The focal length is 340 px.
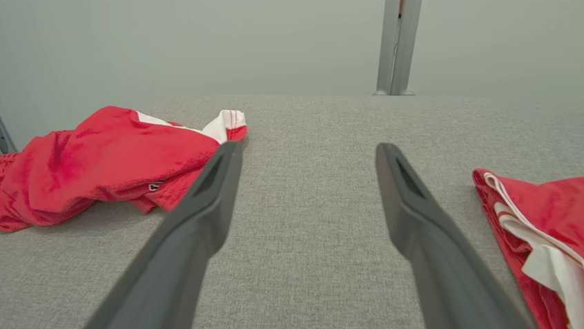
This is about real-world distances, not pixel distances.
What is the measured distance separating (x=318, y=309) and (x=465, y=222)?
133 mm

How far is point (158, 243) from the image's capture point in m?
0.071

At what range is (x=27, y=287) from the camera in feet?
0.774

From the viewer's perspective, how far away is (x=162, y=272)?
6.6cm

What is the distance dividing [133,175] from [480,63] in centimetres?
77.2

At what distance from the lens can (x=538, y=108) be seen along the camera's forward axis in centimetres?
41.8

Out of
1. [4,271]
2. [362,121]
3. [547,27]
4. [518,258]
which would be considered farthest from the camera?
[547,27]

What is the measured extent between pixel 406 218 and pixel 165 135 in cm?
27.1

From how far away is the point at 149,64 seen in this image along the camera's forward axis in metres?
0.772

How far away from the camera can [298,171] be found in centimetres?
31.7

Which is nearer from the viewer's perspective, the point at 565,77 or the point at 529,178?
the point at 529,178

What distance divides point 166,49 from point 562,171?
74.9cm

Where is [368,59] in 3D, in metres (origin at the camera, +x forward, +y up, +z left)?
(0.752, 0.242, -0.175)

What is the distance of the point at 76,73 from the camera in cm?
78.7

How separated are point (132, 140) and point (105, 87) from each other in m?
0.618

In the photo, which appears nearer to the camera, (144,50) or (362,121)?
(362,121)

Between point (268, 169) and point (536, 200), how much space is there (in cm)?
21.6

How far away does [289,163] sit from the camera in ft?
1.071

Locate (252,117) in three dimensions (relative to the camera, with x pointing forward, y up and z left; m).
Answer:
(0.414, 0.059, 0.048)

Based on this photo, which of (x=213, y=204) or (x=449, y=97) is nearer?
(x=213, y=204)

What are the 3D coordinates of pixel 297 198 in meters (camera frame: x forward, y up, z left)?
(0.288, -0.028, -0.005)

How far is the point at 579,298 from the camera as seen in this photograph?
179 mm

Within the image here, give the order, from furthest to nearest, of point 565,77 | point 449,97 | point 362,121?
point 565,77, point 449,97, point 362,121
